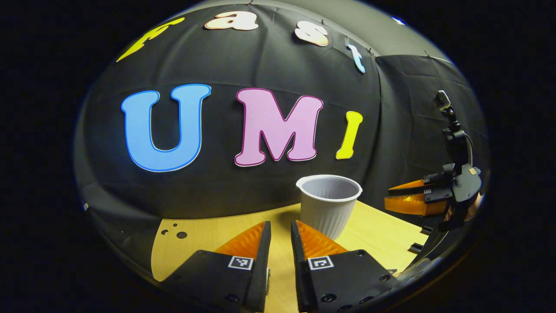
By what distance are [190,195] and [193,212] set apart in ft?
0.32

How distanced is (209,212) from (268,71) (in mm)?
610

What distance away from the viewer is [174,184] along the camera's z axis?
1.149ft

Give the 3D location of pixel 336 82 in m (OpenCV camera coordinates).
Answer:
(0.262, -0.378, 0.501)

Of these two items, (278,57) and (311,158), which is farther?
(311,158)

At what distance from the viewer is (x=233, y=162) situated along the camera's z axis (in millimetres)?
427

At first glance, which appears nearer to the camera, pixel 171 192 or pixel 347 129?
pixel 171 192

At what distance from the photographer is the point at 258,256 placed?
0.233 ft

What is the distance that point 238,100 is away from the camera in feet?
1.19

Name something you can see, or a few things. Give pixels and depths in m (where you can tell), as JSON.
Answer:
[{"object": "tabletop", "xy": [208, 235], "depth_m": 0.414}, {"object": "white ribbed garbage bin", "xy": [328, 206]}]

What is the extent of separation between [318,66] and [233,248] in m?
0.66

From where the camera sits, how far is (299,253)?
0.07 metres

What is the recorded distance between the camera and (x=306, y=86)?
1.464ft

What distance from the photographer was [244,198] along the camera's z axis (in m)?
0.50

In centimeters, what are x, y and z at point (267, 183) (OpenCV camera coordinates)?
(-4.0, 11.6, 52.1)

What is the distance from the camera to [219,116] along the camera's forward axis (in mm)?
357

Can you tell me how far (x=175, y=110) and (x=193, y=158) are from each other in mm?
168

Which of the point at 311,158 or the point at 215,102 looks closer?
the point at 215,102
